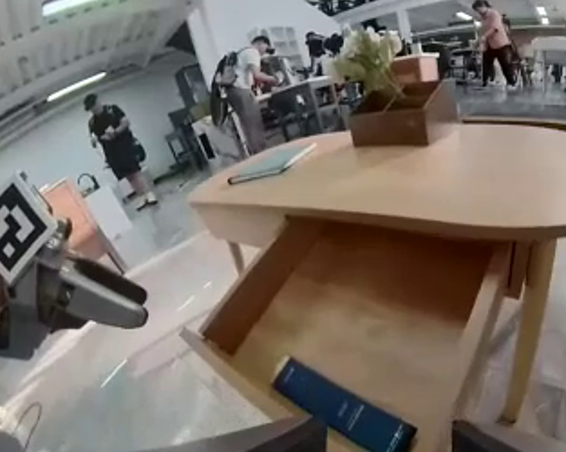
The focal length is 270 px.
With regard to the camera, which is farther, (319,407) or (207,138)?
(207,138)

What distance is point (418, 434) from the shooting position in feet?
0.593

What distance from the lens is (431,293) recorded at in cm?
28.9

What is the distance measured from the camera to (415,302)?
0.968 feet

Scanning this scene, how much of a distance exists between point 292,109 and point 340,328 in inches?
137.22

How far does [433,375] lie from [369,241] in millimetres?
237

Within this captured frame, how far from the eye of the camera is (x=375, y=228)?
43.1 cm

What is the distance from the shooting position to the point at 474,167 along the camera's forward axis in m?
0.317

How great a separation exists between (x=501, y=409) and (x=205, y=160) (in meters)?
4.985

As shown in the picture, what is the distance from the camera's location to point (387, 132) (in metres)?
0.529

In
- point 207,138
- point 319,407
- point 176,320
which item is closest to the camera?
point 319,407

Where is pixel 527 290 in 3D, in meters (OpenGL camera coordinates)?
(0.286, -0.066, -0.231)

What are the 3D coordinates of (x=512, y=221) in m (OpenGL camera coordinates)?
(0.196, 0.014, -0.185)

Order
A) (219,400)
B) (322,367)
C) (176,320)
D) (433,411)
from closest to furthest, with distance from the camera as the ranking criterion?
1. (433,411)
2. (322,367)
3. (219,400)
4. (176,320)

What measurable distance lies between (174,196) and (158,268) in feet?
7.325

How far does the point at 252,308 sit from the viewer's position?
16.75 inches

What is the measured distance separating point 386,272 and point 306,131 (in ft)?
10.959

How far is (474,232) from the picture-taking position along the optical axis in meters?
0.204

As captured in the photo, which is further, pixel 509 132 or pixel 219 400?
pixel 219 400

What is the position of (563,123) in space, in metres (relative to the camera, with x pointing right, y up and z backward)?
(1.793, 0.860, -1.228)

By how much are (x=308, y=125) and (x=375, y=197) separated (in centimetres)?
327.7

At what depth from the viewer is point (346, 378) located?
275 millimetres

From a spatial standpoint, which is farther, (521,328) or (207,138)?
(207,138)
